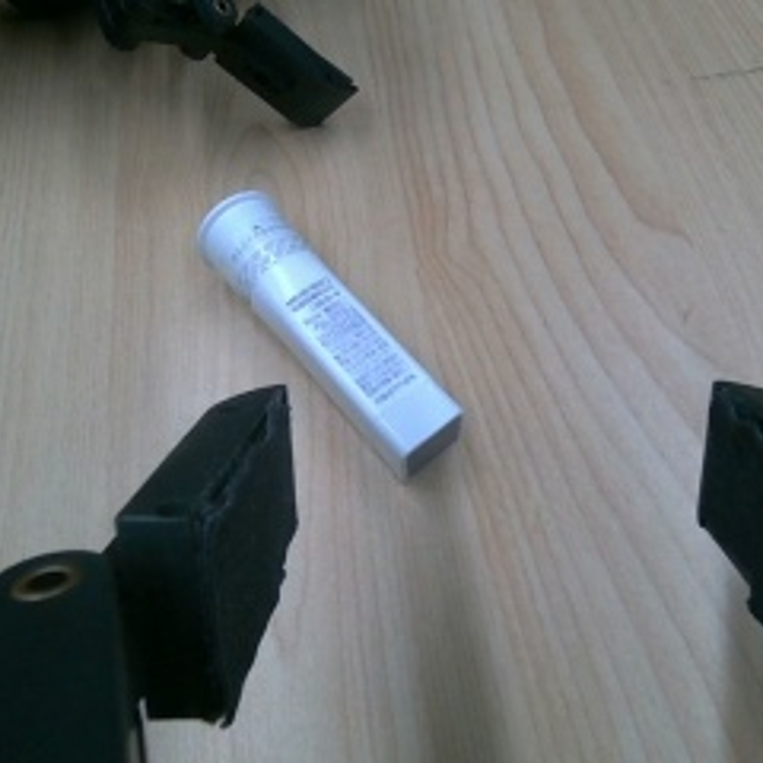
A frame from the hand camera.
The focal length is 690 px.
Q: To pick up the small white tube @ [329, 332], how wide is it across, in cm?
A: Looks like 2.1 cm.
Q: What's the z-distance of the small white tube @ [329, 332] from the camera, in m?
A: The small white tube @ [329, 332] sits about 0.173 m away.
